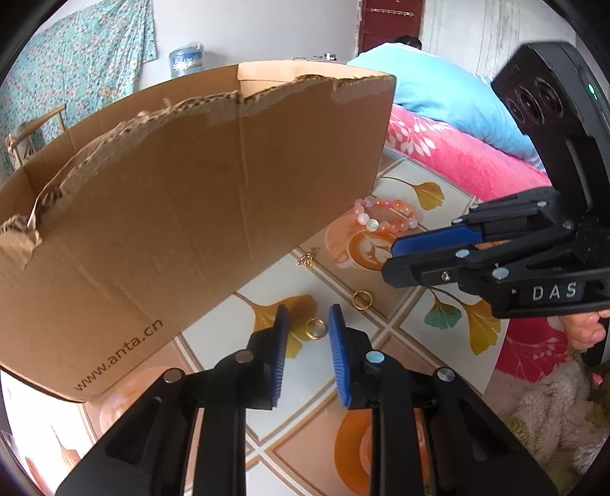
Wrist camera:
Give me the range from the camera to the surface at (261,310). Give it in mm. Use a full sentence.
The distance between the camera and the surface at (261,310) comes out to 115 mm.
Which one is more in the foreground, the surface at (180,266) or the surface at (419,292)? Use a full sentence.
Between the surface at (180,266) and the surface at (419,292), the one that comes first in depth is the surface at (180,266).
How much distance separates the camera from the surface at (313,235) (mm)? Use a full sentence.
Looking through the camera, the surface at (313,235) is about 149 mm away.
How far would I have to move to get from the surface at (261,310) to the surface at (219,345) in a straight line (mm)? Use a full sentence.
The 3D distance between the surface at (261,310) and the surface at (219,345) comes to 28 mm.
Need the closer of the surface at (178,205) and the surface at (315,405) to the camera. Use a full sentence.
In the comparison between the surface at (178,205) and the surface at (315,405), the closer to the camera is the surface at (178,205).
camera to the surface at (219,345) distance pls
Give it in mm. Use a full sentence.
Along the camera's viewing axis, the surface at (219,345) is 101 mm out.
